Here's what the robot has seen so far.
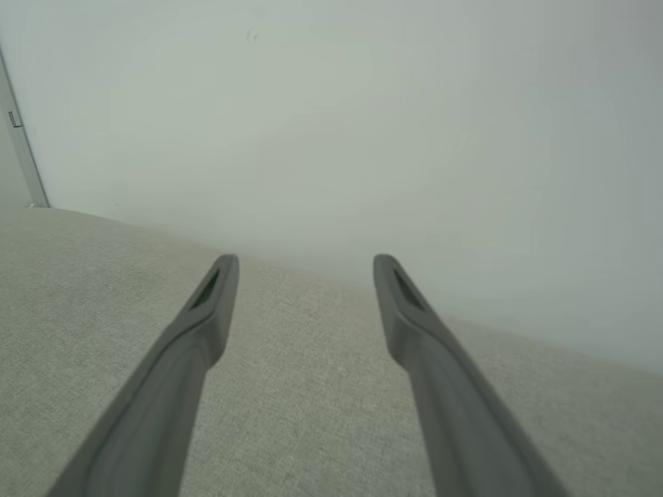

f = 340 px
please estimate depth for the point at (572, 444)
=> 21.5 centimeters
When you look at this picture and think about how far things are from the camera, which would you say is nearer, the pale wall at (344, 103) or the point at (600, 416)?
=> the point at (600, 416)
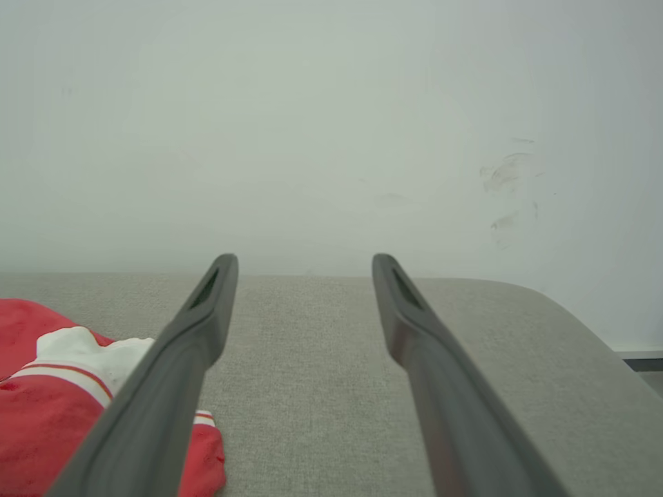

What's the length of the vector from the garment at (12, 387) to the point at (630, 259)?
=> 92.4 centimeters
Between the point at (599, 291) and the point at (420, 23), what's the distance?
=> 62.5 centimeters
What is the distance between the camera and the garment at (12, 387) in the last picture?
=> 17.3 centimeters
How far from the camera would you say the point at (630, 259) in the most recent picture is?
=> 69.1 centimeters
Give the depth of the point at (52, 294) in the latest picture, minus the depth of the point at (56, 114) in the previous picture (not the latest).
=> -27.0 centimeters
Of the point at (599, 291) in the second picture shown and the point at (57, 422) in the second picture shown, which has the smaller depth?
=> the point at (57, 422) in the second picture shown
